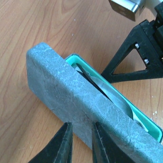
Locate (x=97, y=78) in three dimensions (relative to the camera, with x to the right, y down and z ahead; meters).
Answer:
(0.020, -0.004, 0.167)

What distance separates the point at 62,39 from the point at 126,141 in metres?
0.178

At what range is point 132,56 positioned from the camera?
232mm

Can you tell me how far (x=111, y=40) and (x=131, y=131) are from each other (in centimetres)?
18.3

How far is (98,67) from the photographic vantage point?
209mm

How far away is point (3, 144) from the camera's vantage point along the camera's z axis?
14.3 centimetres

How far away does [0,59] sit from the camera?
7.13 inches

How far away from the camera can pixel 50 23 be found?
224mm

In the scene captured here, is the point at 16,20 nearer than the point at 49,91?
No

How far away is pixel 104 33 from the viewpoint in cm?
24.0

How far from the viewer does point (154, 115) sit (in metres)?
0.195

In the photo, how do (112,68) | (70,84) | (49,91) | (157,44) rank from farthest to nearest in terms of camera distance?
(112,68) → (157,44) → (49,91) → (70,84)

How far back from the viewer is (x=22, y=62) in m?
0.186

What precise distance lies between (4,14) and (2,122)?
6.69 inches

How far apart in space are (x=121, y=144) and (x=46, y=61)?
0.270ft

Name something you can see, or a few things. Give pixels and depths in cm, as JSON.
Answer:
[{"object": "raised lid", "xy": [74, 108], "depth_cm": 10.6}]

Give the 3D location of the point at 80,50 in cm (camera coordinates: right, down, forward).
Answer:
(-0.2, -4.9, 21.4)

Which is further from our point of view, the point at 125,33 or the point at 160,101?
the point at 125,33
